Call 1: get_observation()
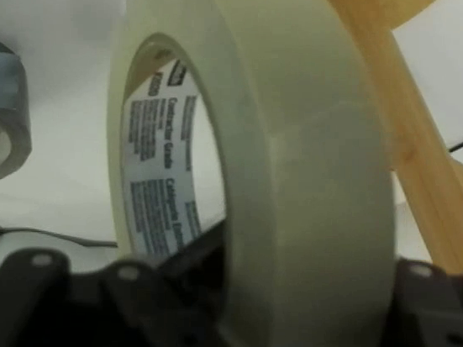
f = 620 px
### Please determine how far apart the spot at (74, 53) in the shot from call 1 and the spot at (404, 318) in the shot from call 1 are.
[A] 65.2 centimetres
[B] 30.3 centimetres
B

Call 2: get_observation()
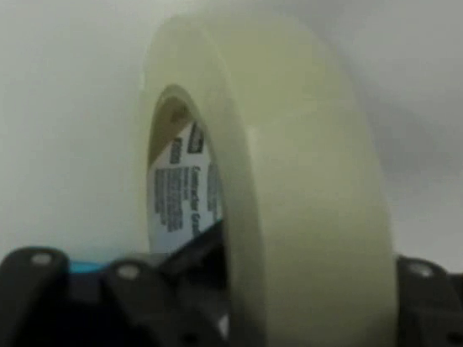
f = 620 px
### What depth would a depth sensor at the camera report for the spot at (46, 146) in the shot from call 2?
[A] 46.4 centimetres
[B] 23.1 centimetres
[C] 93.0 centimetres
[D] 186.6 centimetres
B

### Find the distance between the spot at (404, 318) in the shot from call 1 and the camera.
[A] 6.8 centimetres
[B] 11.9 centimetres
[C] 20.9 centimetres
B

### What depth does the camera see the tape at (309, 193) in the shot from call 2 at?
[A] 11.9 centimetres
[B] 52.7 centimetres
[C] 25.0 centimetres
A

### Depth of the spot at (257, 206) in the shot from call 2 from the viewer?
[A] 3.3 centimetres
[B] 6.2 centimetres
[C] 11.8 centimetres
C

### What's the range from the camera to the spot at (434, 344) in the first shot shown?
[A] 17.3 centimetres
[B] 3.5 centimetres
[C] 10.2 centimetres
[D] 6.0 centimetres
C

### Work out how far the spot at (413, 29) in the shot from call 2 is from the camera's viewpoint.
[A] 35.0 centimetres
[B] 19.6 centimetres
B

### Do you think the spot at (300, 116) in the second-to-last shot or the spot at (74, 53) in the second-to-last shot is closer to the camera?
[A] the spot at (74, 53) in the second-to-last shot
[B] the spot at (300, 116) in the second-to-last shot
B

